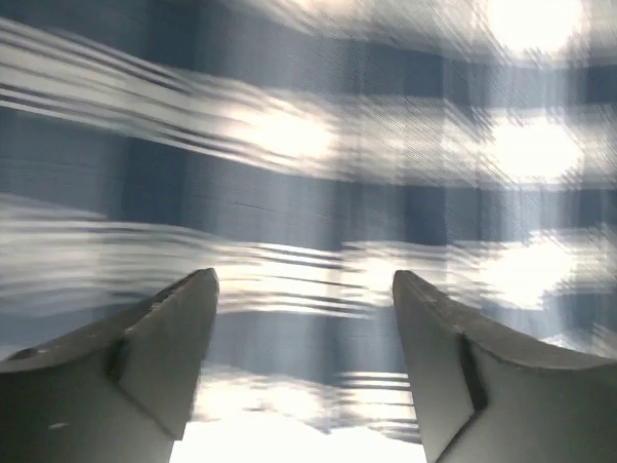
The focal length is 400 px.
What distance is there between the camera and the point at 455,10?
0.883 feet

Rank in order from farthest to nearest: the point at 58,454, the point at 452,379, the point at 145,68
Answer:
1. the point at 145,68
2. the point at 452,379
3. the point at 58,454

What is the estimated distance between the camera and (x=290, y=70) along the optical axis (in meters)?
0.26

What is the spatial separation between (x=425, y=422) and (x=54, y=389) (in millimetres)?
89

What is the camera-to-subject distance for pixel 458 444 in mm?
83

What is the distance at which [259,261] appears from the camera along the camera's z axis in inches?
10.96

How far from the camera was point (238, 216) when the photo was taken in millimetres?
271

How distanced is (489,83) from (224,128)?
189 mm

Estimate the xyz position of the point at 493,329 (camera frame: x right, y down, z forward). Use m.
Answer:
(0.041, 0.022, 0.087)

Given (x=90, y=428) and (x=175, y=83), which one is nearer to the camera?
(x=90, y=428)

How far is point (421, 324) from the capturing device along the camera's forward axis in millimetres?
110

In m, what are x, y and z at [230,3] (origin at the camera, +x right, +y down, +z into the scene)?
(-0.049, -0.142, 0.249)

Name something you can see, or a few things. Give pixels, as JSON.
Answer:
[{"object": "plaid", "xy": [316, 187]}]

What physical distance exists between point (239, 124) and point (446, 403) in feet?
0.71

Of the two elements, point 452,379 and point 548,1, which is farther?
point 548,1

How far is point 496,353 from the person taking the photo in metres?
0.07

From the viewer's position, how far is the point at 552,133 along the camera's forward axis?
0.975ft

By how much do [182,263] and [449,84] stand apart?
220 millimetres
